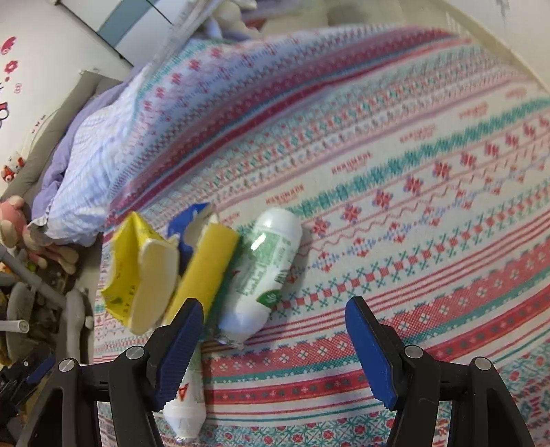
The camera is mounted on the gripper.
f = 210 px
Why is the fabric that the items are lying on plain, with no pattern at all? The fabric isn't plain; it is covered in bands of patterns.
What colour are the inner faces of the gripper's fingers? They are blue.
What's the depth of the yellow wrapper at pixel (138, 272) in this frame, in inches? Return JSON. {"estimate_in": 7.6}
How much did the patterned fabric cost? I can't tell its price from the photo.
From the camera, how far is the smaller white tube at pixel (187, 406), in inches? Return JSON. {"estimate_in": 5.6}
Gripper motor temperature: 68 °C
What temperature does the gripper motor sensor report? 68 °C
The smaller white tube at pixel (187, 406) to the yellow wrapper at pixel (138, 272), how far, in inches? Return JSON. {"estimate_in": 5.2}
